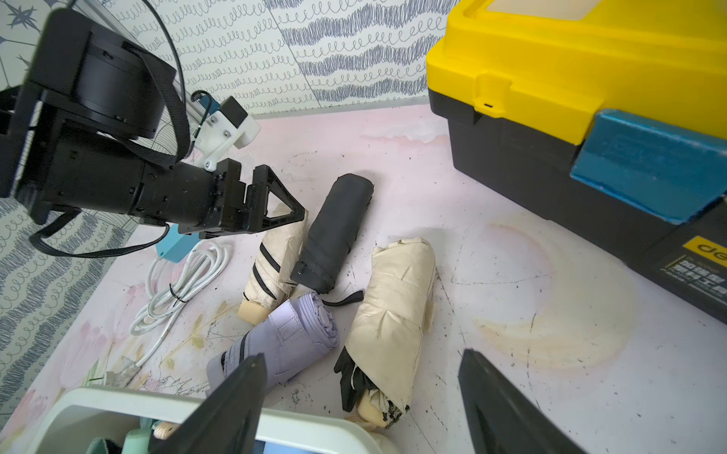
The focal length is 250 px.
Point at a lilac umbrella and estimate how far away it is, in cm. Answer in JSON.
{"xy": [283, 337], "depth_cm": 28.0}
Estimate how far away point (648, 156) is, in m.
0.144
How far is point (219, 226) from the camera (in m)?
0.240
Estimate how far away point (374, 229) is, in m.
0.356
